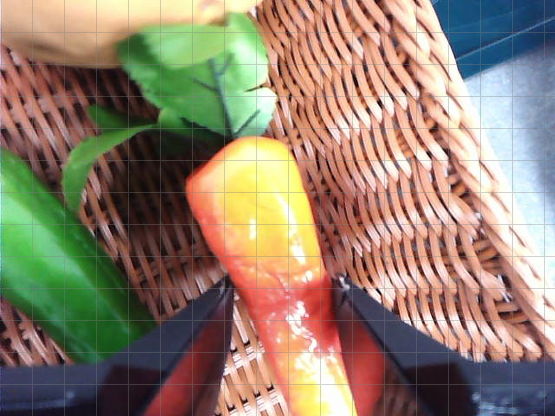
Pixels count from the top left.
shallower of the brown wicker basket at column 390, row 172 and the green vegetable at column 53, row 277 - The green vegetable.
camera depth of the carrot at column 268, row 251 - 120 mm.
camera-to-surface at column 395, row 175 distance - 138 mm.
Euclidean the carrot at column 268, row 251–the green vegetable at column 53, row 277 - 63 mm.
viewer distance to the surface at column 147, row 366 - 78 mm.
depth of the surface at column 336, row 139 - 151 mm.
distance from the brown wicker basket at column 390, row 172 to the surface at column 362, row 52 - 42 mm.
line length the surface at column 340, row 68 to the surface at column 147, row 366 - 115 mm.
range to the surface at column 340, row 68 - 143 mm.
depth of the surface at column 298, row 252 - 122 mm.
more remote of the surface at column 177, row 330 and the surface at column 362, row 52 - The surface at column 362, row 52.
